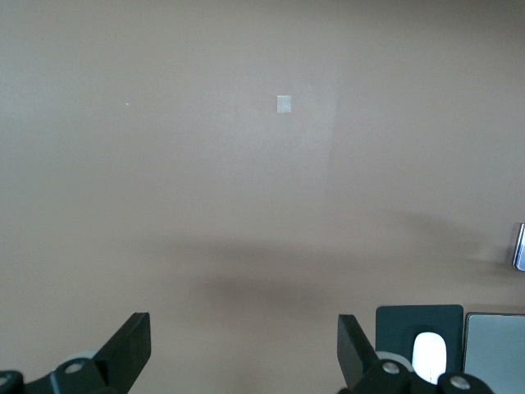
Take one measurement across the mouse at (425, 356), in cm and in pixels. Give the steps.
Actual size ≈ 6.0 cm
Endpoints: (413, 356), (445, 358)
Size in pixels = √((445 − 413)² + (358 − 356)²) = 32 px
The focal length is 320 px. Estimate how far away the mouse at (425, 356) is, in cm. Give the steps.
Depth = focal length × actual size / size in pixels = 320 × 6.0 / 32 = 60.0 cm
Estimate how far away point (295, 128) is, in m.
0.562
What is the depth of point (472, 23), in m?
0.537
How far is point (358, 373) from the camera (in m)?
0.116
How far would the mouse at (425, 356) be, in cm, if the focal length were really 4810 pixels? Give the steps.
Depth = focal length × actual size / size in pixels = 4810 × 6.0 / 32 = 901.9 cm
